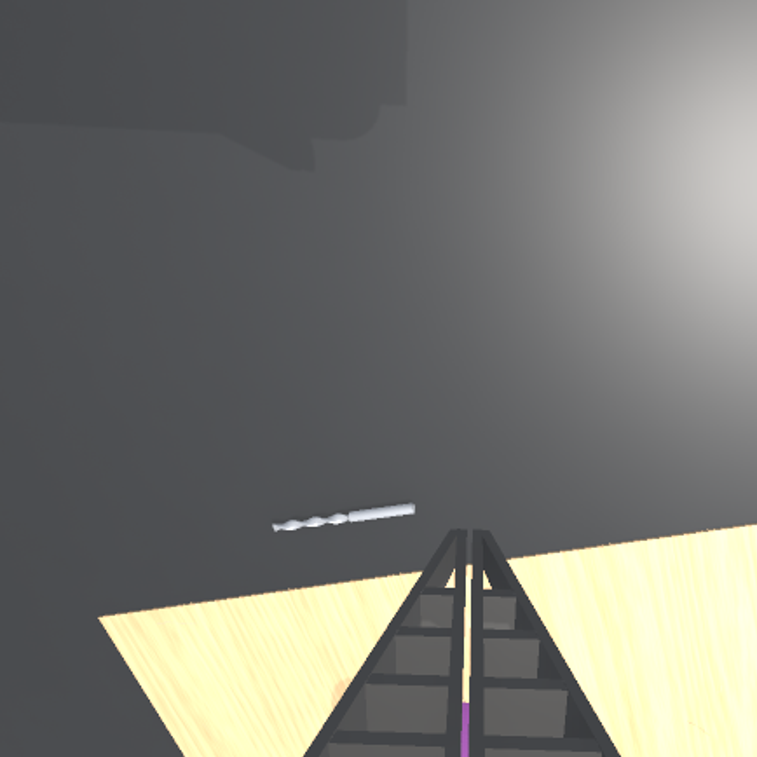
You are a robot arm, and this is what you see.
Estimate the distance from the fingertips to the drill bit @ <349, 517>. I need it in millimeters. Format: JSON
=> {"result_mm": 154}
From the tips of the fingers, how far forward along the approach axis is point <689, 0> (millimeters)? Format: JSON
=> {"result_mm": 108}
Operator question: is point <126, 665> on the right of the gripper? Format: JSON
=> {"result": false}
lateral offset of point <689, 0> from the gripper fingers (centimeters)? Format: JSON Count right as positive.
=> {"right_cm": 5.4}
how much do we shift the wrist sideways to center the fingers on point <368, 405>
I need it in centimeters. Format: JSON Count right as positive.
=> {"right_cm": -3.6}
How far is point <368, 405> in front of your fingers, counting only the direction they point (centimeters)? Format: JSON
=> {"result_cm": 12.4}
